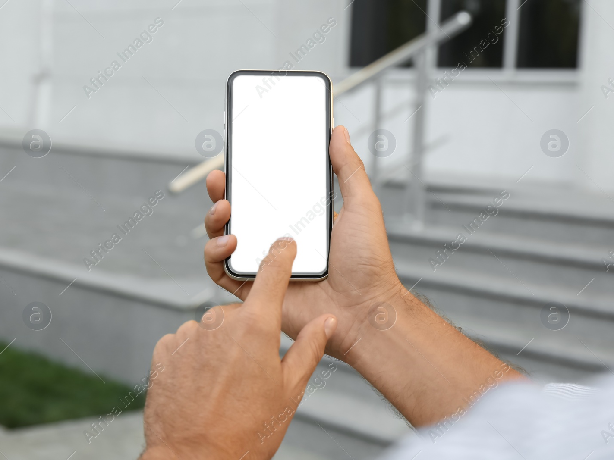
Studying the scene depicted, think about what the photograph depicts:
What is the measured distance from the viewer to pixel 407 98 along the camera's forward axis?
271 inches

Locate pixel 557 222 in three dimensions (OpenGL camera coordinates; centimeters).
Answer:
(150, 5, -413)

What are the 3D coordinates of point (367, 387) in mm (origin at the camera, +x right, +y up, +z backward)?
(309, -806, -3521)

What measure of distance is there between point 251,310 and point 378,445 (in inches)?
97.5

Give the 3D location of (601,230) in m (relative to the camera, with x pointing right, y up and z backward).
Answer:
(1.68, 0.00, -3.96)

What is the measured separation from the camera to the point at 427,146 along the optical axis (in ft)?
16.4

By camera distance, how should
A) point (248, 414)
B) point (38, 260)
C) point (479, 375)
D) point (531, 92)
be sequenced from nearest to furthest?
point (248, 414) → point (479, 375) → point (38, 260) → point (531, 92)

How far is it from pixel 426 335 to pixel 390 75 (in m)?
5.98

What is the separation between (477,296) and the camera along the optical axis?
12.6 feet

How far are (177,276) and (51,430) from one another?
1.37 metres

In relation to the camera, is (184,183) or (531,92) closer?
(184,183)

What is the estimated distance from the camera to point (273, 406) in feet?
2.94

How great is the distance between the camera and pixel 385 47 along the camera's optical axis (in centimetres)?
701

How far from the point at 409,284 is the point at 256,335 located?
3.14 m

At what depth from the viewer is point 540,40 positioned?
6140 mm

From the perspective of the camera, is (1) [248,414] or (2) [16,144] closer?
(1) [248,414]

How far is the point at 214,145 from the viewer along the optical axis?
26.1ft

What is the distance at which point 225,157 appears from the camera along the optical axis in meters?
1.35

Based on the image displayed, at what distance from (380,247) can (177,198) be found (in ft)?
20.7

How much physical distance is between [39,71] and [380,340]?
9.87 m

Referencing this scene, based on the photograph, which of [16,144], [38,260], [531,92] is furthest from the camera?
[16,144]

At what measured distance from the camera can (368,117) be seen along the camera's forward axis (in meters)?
7.12

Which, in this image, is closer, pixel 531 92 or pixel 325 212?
pixel 325 212
